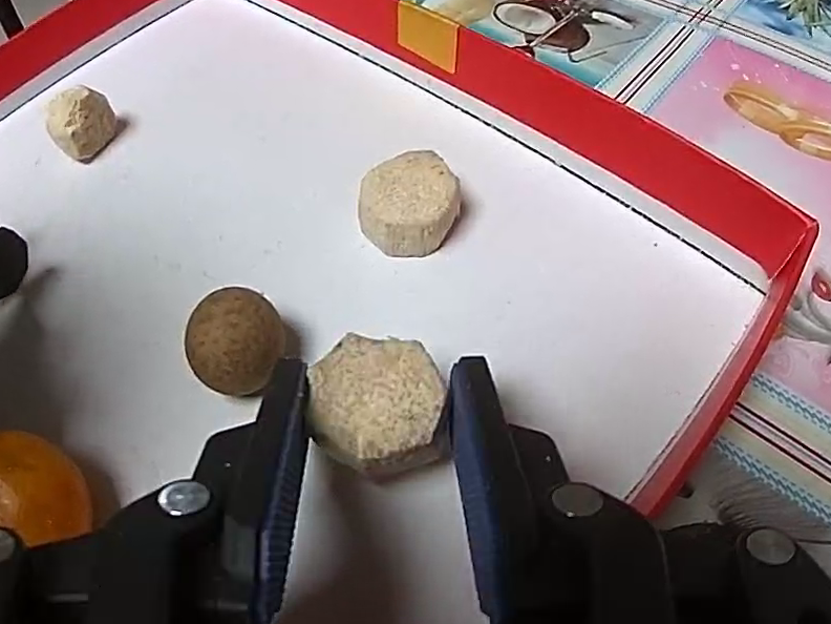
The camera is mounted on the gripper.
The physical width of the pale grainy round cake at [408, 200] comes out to 1 inch.
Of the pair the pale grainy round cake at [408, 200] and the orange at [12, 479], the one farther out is the pale grainy round cake.
